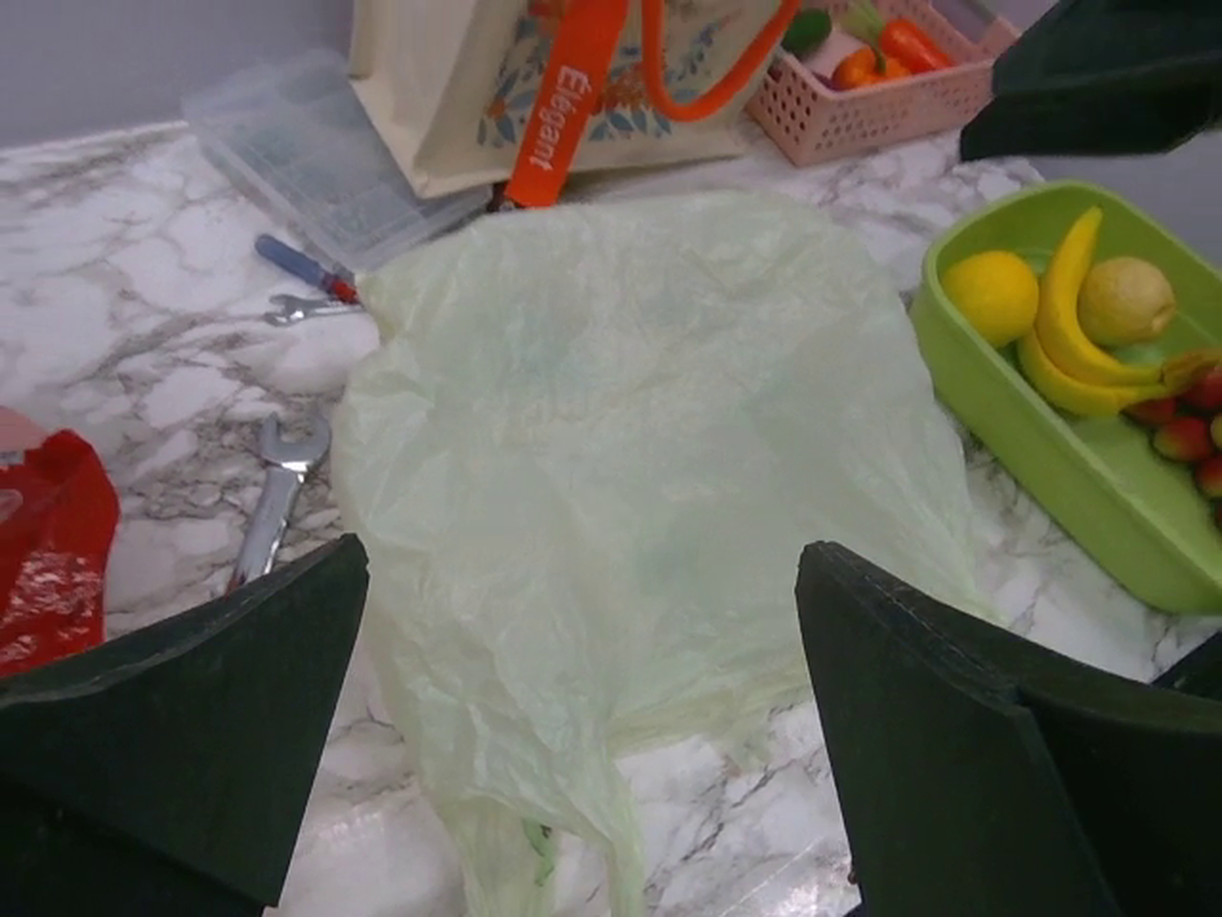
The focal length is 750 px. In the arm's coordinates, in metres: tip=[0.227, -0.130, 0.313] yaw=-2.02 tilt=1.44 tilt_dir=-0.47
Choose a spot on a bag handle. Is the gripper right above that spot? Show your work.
Bag handle: at (587, 39)
Where the gripper would land: (510, 764)
Offset right in the picture ≈ 0.010 m
Offset up in the picture ≈ 0.419 m
Picture right, in the arm's axes = (cos(yaw), sin(yaw)) = (cos(-2.02), sin(-2.02)) = (-0.434, -0.901)
Picture up, in the arm's axes = (-sin(yaw), cos(yaw)) = (0.901, -0.434)
Move = offset right × picture right + offset up × picture up = 0.010 × (-0.434, -0.901) + 0.419 × (0.901, -0.434) = (0.373, -0.191) m
New position = tip + move = (0.227, -0.130) + (0.373, -0.191) = (0.600, -0.321) m
Distance to move = √(0.373² + (-0.191)²) = 0.419 m
Lined up (within 0.02 m)? 0.419 ≥ 0.02, so no
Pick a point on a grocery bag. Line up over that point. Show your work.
Grocery bag: at (613, 409)
Where the gripper would land: (510, 764)
Offset right in the picture ≈ 0.050 m
Offset up in the picture ≈ 0.217 m
Picture right, in the arm's axes = (cos(yaw), sin(yaw)) = (cos(-2.02), sin(-2.02)) = (-0.434, -0.901)
Picture up, in the arm's axes = (-sin(yaw), cos(yaw)) = (0.901, -0.434)
Move = offset right × picture right + offset up × picture up = 0.050 × (-0.434, -0.901) + 0.217 × (0.901, -0.434) = (0.174, -0.139) m
New position = tip + move = (0.227, -0.130) + (0.174, -0.139) = (0.401, -0.269) m
Distance to move = √(0.174² + (-0.139)²) = 0.223 m
Lined up before moving (within 0.02 m)? 0.223 ≥ 0.02, so no
